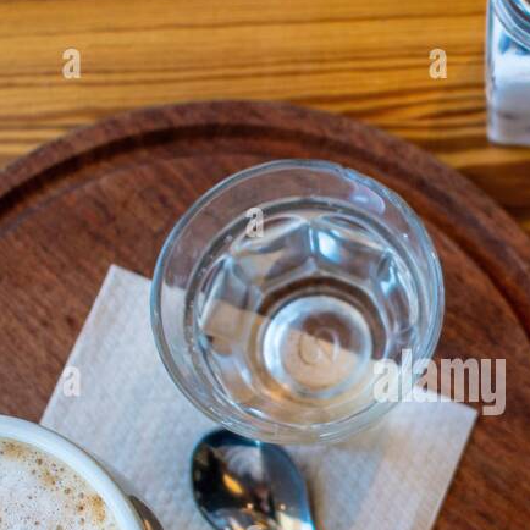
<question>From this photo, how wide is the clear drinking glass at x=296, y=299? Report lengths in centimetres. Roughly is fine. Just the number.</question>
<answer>8</answer>
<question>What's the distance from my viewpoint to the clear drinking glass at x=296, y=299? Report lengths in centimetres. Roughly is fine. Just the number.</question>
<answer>42</answer>
